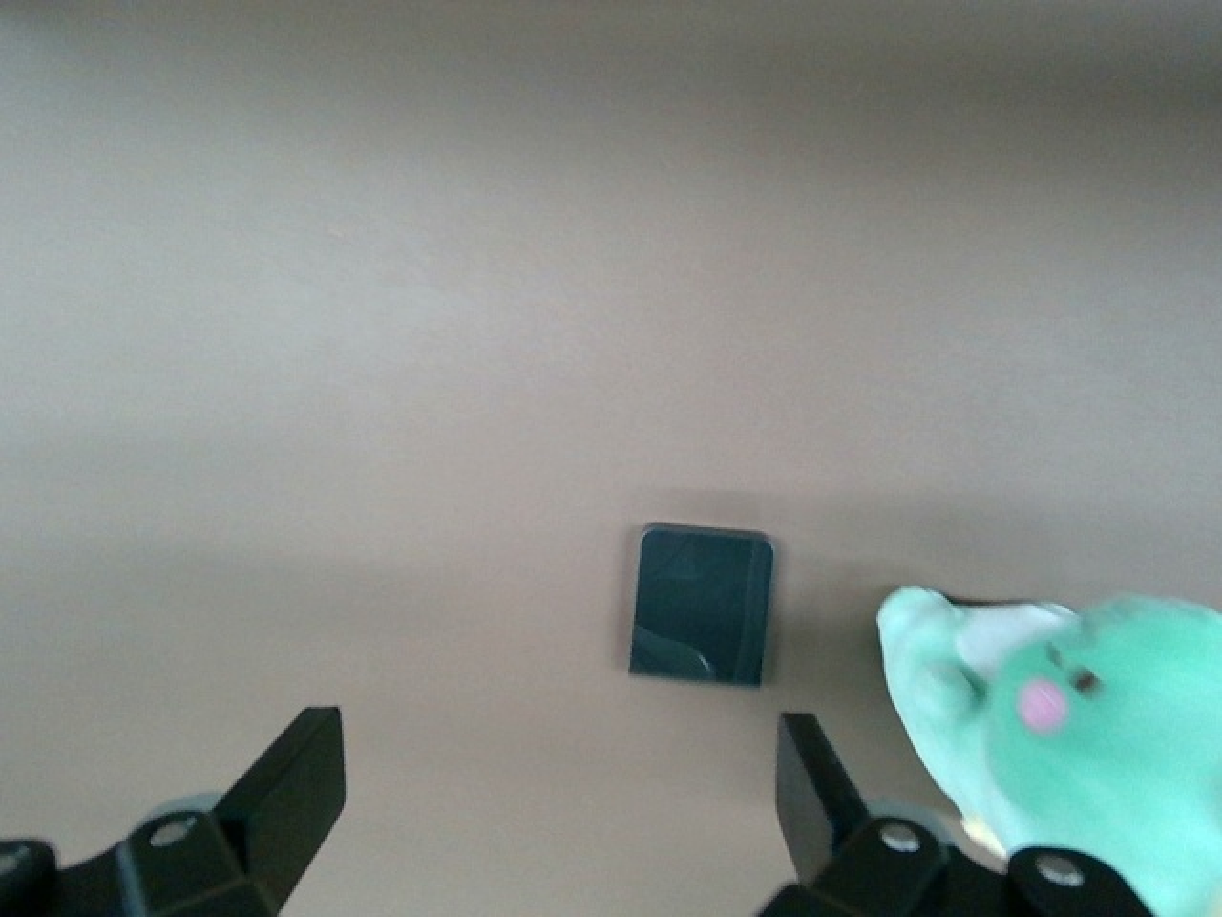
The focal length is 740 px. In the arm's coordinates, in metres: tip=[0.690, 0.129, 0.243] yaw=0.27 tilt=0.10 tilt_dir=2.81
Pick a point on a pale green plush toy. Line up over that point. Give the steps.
Pale green plush toy: pixel (1070, 717)
Spot straight below the gripper: (629, 543)
Gap right in the picture ≈ 0.157 m
Gap up in the picture ≈ -0.033 m
Picture right, in the arm's axes = (cos(yaw), sin(yaw)) = (cos(0.27), sin(0.27)) = (0.964, 0.267)
Picture up, in the arm's axes = (-sin(yaw), cos(yaw)) = (-0.267, 0.964)
Move = gap right · picture right + gap up · picture up = 0.157 · (0.964, 0.267) + (-0.033) · (-0.267, 0.964) = (0.160, 0.010) m
Goal = tip + move = (0.690, 0.129) + (0.160, 0.010) = (0.850, 0.139) m
Length of the move = √(0.160² + 0.010²) = 0.160 m
Lined up before the move (within 0.02 m)? 0.160 ≥ 0.02, so no
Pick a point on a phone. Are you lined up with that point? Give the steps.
Phone: pixel (703, 604)
Spot straight below the gripper: (629, 543)
Gap right in the picture ≈ 0.041 m
Gap up in the picture ≈ -0.033 m
Picture right, in the arm's axes = (cos(yaw), sin(yaw)) = (cos(0.27), sin(0.27)) = (0.964, 0.267)
Picture up, in the arm's axes = (-sin(yaw), cos(yaw)) = (-0.267, 0.964)
Move = gap right · picture right + gap up · picture up = 0.041 · (0.964, 0.267) + (-0.033) · (-0.267, 0.964) = (0.048, -0.021) m
Goal = tip + move = (0.690, 0.129) + (0.048, -0.021) = (0.738, 0.108) m
Length of the move = √(0.048² + (-0.021)²) = 0.052 m
Lined up (within 0.02 m)? 0.052 ≥ 0.02, so no
